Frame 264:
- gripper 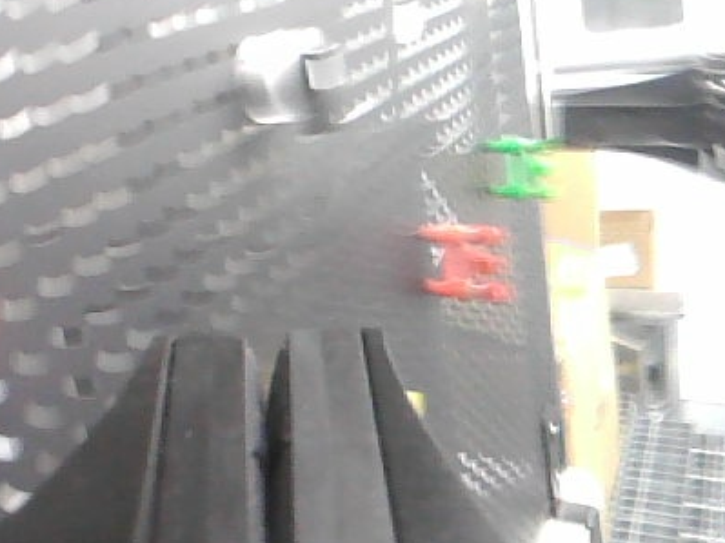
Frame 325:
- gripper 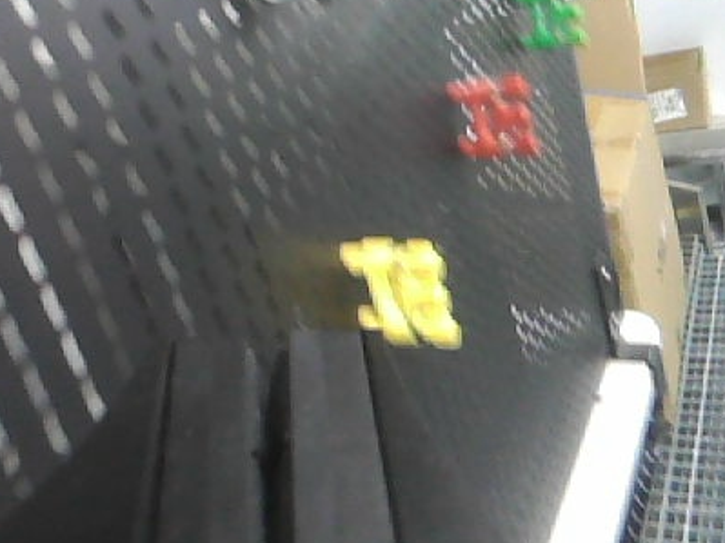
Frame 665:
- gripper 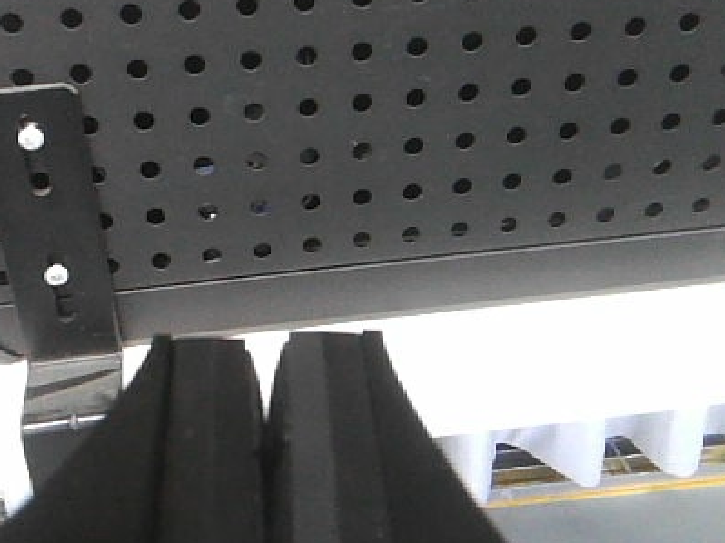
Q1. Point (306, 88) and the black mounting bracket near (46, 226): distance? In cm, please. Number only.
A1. 8.6

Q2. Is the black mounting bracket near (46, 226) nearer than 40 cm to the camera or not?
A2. yes

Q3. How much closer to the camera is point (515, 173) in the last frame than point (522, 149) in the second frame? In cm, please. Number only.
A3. 21.9

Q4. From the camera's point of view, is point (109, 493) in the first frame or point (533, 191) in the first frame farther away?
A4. point (533, 191) in the first frame

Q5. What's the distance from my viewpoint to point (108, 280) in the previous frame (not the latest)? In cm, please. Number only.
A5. 26.4

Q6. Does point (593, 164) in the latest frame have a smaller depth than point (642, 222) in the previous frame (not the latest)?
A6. yes

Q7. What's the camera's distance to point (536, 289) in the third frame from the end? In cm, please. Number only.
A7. 77.5

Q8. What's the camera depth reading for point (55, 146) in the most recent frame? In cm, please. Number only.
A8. 24.3

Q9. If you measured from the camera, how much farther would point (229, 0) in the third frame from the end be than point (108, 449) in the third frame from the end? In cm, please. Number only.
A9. 23.5

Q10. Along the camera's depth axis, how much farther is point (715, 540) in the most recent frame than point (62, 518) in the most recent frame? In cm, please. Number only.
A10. 125.1

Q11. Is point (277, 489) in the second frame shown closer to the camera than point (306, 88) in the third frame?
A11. yes

